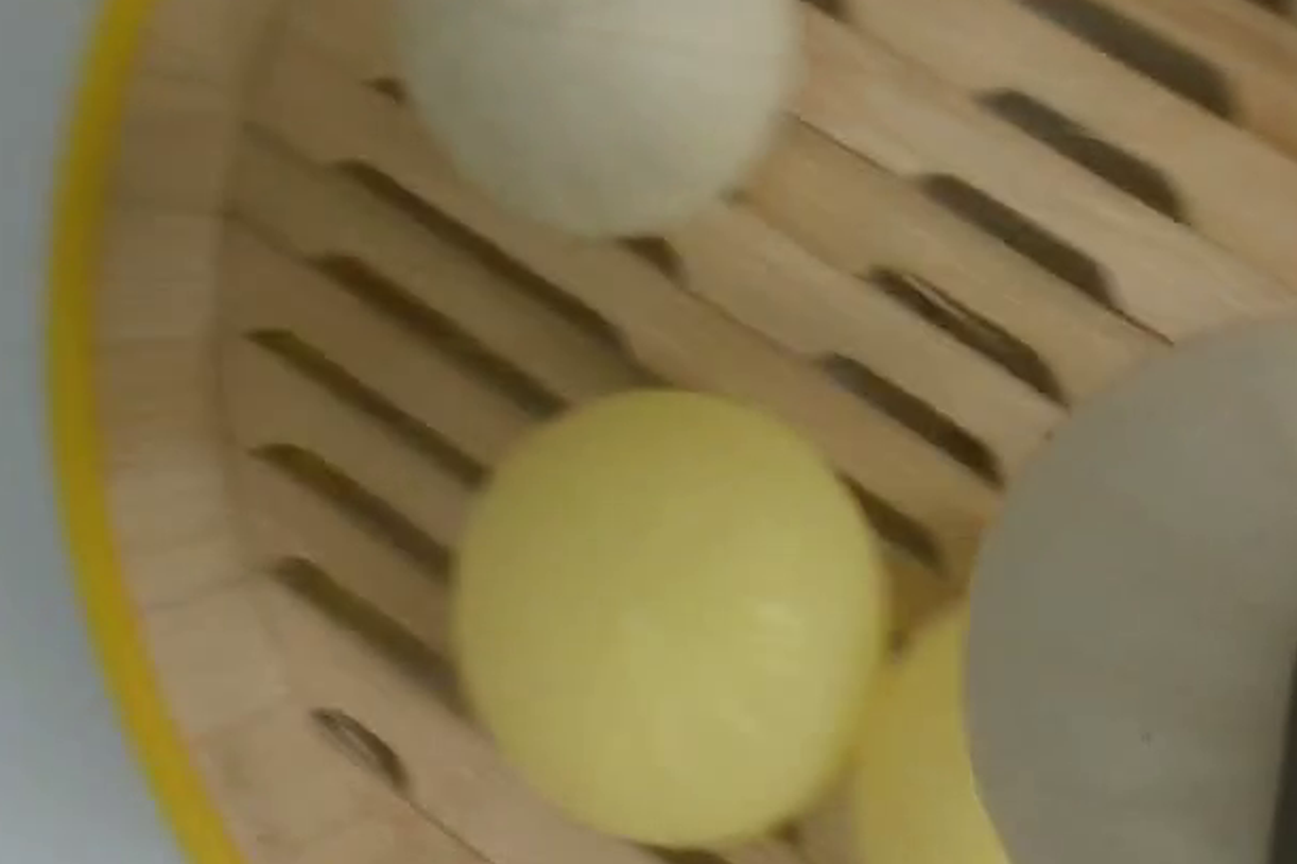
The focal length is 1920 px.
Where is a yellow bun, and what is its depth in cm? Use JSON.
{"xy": [673, 578], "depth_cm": 22.9}
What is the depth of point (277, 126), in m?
0.28
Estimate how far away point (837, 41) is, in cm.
25.5
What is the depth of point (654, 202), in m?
0.24
